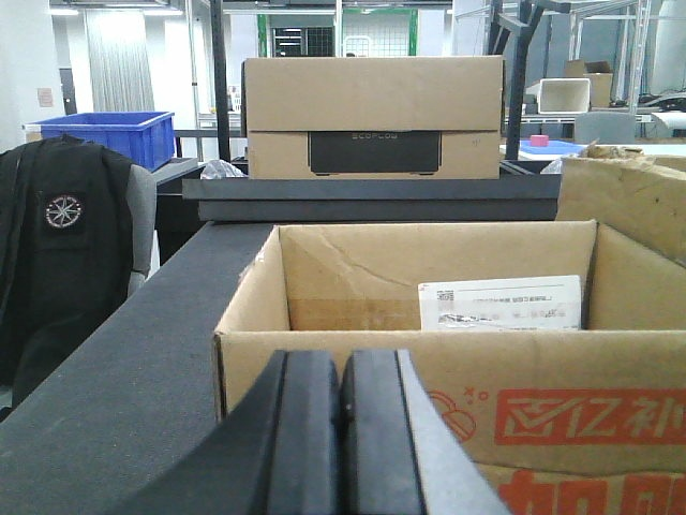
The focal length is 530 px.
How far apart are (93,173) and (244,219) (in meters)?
0.359

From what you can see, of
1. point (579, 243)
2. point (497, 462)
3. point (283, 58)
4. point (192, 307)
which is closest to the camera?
point (497, 462)

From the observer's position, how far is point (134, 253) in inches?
44.90

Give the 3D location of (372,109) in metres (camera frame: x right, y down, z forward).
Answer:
(0.075, -0.227, 0.965)

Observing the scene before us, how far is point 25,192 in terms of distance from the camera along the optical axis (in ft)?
3.432

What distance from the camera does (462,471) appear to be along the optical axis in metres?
0.070

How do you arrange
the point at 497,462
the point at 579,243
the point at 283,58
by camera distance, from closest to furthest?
the point at 497,462 < the point at 579,243 < the point at 283,58

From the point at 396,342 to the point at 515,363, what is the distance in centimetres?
4.5

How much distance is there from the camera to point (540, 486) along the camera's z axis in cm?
21.4

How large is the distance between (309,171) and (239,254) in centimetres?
25.2

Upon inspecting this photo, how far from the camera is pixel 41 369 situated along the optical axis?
1.036 metres

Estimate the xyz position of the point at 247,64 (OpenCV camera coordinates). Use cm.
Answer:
(-15.2, -30.5, 95.1)

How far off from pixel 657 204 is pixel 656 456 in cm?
14.4

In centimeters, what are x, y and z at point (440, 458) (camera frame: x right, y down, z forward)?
(1.5, 3.0, 7.2)

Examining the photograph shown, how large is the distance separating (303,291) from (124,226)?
0.878 metres

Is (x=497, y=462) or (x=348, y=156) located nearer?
(x=497, y=462)

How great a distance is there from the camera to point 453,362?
0.659 feet

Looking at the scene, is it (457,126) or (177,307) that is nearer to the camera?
(177,307)

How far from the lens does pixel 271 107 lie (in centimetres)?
95.5

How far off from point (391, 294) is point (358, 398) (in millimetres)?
268

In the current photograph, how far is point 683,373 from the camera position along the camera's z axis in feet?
0.654

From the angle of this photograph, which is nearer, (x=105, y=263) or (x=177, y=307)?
(x=177, y=307)

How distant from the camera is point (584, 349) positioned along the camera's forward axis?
198mm
